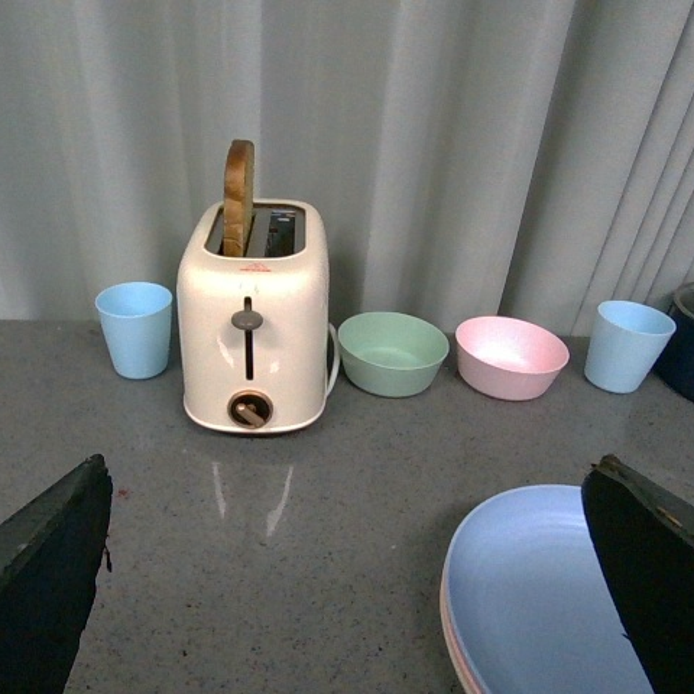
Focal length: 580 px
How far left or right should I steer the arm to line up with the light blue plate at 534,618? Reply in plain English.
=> With respect to the gripper tips, the lateral displacement of the light blue plate at 534,618 is 15 cm right.
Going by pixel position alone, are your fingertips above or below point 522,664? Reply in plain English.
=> In the image, the fingertips are above point 522,664.
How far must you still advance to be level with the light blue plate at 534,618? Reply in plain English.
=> Ignoring sideways offset, the light blue plate at 534,618 is ahead of the fingertips along the approach axis by 17 cm.
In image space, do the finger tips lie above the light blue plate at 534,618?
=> Yes.
